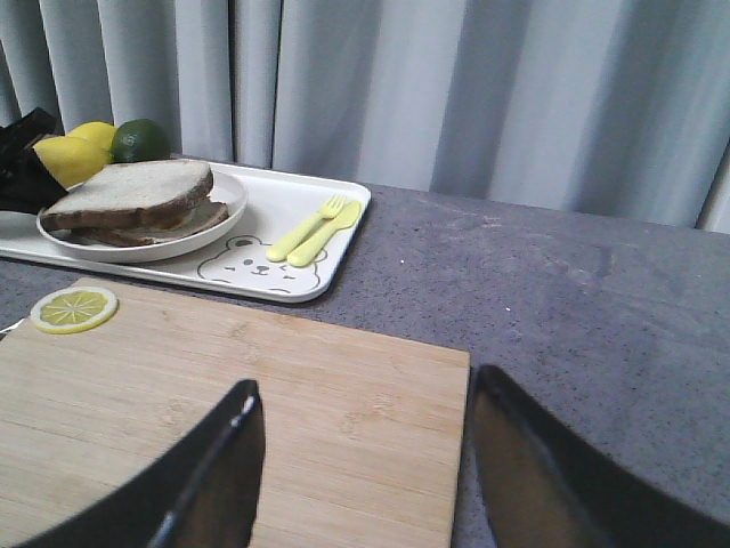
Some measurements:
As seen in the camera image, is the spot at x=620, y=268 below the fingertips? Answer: no
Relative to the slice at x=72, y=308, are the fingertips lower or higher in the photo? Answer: lower
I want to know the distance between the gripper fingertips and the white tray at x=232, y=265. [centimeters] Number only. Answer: 43.8
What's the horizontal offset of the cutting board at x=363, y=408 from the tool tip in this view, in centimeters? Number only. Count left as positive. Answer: +0.3
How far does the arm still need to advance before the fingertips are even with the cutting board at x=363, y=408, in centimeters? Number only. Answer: 20.9
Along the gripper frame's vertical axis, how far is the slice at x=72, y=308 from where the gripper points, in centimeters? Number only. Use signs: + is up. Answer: -11.4
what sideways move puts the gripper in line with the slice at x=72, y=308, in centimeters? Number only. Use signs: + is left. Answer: +22.5
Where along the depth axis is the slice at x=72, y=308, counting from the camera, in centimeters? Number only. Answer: 43.0
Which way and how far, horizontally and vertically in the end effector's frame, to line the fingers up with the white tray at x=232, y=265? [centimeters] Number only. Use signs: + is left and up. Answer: (+12.9, -12.1)
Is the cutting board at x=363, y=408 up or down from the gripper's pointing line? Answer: down
